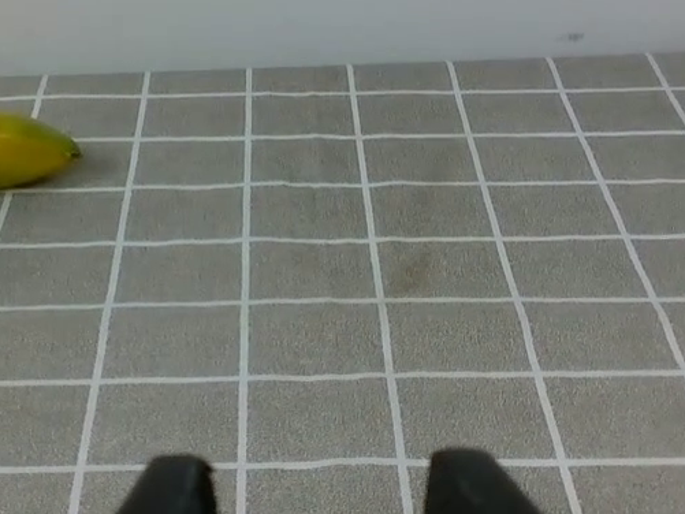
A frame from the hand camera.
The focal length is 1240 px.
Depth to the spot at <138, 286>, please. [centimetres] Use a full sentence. The spot at <138, 286> sits 37.1 centimetres from the camera.
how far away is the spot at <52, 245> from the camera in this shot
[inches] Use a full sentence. The z-distance from the camera to the spot at <52, 245> is 15.2 inches.
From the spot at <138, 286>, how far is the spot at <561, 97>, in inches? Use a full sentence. The spot at <138, 286> and the spot at <561, 97> sit about 7.3 inches from each other.
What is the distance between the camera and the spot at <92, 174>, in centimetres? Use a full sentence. The depth of the spot at <92, 174> is 42.4 centimetres.
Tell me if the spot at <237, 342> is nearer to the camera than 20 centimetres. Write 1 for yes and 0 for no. 0
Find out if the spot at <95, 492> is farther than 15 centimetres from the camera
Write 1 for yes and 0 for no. 1
